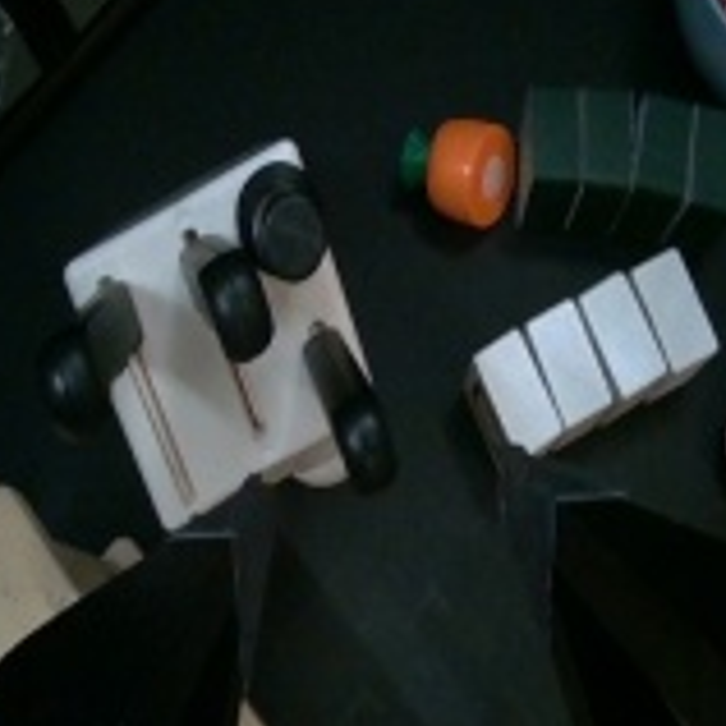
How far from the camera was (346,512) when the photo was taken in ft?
1.010

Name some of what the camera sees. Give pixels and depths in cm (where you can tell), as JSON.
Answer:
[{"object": "white knife block", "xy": [213, 365]}, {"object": "dark green box", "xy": [631, 153], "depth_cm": 30.2}]

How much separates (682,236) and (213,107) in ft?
0.734

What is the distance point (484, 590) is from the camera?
29.7 cm

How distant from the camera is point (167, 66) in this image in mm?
362

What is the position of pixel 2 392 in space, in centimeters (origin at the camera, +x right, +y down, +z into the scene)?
(-16.5, 1.0, 33.0)

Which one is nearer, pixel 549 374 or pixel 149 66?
pixel 549 374

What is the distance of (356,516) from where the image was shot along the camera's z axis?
1.008 feet

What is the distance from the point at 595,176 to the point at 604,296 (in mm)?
42

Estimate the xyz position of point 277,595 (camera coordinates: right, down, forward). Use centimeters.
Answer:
(-3.6, 7.3, 30.2)

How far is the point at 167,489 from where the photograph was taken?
20.4 centimetres

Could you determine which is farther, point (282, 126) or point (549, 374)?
point (282, 126)

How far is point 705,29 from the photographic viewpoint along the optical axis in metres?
0.315

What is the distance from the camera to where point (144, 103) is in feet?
1.174

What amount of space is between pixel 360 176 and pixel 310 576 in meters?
0.141

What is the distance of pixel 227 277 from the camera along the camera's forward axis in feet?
0.489

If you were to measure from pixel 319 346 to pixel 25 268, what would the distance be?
0.211 meters
